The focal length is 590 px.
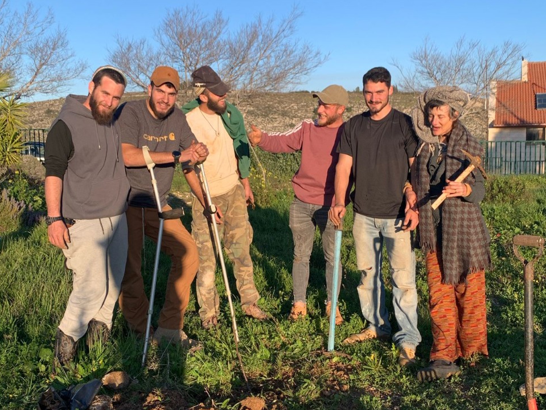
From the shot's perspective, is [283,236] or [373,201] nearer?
[373,201]

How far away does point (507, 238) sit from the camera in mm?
8500

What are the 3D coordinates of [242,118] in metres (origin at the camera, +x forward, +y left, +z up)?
(5.77, 0.30, 0.84)

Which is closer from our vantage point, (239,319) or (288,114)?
(239,319)

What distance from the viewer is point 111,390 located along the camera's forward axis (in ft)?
13.6

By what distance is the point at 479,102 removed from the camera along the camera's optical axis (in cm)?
4019

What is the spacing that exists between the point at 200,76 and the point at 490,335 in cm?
353

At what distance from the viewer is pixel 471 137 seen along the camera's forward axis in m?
4.48

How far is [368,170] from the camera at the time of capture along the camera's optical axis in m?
4.96

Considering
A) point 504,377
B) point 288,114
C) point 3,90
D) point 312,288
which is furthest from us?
point 288,114

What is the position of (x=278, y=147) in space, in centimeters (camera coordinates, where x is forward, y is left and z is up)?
(577, -5, 56)

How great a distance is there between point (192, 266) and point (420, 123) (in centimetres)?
233

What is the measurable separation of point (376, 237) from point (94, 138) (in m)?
2.44

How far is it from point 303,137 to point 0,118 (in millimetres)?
8179

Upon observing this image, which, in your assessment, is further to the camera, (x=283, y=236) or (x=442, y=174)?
(x=283, y=236)

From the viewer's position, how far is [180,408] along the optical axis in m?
3.82

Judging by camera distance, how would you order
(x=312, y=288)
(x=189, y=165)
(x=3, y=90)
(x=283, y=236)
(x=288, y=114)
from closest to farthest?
(x=189, y=165) → (x=312, y=288) → (x=283, y=236) → (x=3, y=90) → (x=288, y=114)

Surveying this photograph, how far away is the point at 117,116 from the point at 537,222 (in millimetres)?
7054

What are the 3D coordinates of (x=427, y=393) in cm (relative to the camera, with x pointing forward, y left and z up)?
(422, -111, -135)

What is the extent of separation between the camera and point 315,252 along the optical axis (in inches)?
321

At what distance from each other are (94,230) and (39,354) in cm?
110

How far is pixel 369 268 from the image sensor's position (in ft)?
17.0

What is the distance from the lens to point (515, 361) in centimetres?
463
